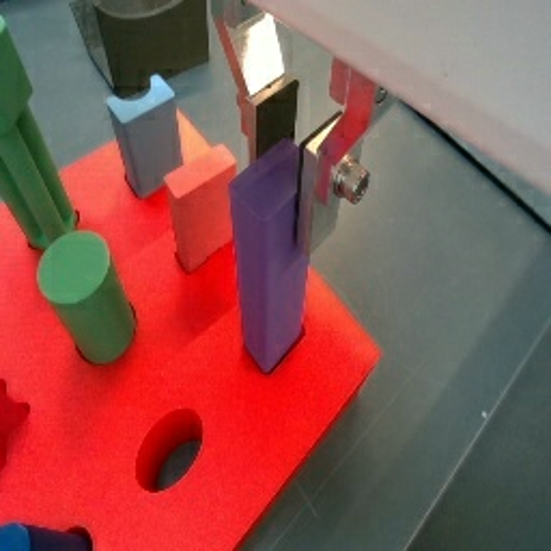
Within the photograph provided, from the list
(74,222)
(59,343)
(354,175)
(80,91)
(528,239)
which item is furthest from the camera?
(80,91)

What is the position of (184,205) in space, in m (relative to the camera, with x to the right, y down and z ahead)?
(-0.047, -0.030, 0.186)

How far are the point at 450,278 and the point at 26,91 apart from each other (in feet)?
1.049

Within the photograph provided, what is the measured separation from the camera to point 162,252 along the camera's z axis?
0.742 feet

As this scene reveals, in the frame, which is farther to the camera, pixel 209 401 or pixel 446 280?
pixel 446 280

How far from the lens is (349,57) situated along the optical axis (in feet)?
0.231

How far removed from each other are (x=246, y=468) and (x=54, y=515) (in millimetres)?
91

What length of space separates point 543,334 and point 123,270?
0.332 m

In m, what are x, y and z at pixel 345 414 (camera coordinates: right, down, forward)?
(0.054, 0.073, 0.239)

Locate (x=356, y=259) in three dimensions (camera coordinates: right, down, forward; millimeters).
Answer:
(78, -12, 300)

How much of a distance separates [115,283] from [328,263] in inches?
7.14

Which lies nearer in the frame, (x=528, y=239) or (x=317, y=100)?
(x=528, y=239)

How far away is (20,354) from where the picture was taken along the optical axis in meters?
0.189

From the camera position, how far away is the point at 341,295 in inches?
11.11

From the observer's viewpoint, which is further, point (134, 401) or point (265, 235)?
point (134, 401)

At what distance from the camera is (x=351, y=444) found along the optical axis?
231 millimetres

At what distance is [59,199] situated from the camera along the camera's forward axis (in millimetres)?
211

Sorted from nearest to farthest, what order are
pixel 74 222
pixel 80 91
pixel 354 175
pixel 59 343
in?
pixel 354 175 < pixel 59 343 < pixel 74 222 < pixel 80 91

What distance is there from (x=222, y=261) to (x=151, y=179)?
0.071 m

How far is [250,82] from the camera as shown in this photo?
0.409ft

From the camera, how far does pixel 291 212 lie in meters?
0.133

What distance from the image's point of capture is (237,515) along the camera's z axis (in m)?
0.164

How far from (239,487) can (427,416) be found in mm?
149
